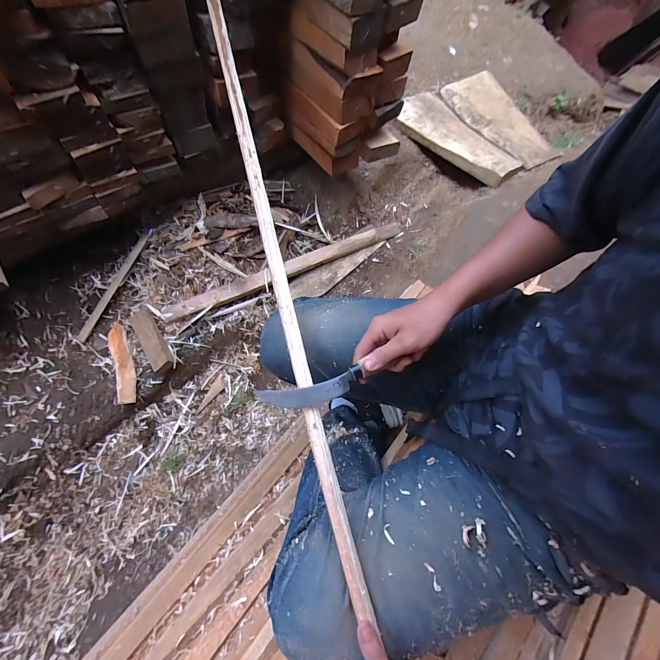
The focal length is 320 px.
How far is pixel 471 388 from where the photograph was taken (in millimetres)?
411

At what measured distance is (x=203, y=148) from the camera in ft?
3.259

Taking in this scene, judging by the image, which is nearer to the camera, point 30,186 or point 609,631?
point 609,631

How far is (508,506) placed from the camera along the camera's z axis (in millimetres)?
381

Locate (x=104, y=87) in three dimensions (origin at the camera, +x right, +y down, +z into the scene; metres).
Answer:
(-0.523, -0.561, 0.744)

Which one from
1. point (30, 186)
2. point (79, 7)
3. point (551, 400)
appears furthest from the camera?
point (30, 186)

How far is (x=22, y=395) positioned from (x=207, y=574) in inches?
29.35

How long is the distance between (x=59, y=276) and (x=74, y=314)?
156 mm

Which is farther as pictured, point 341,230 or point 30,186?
point 341,230

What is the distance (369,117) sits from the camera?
0.995 metres

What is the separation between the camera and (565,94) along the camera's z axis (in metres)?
1.753

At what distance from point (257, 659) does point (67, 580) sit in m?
0.665

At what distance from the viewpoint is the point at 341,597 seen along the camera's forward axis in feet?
1.100

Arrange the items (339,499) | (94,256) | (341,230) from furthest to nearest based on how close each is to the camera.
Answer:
(341,230) → (94,256) → (339,499)

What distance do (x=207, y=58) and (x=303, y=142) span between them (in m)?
0.403

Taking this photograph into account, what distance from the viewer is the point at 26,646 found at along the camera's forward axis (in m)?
0.720

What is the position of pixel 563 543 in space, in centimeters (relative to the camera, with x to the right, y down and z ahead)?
(26.0, 23.7, 35.7)

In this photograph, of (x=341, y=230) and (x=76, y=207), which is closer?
(x=76, y=207)

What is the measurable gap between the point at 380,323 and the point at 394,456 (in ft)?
1.046

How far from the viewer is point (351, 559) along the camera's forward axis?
33.4 cm

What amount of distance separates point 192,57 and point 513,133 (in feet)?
4.641

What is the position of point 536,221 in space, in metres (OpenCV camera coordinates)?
(0.228, -0.119, 0.354)

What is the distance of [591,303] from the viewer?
10.05 inches
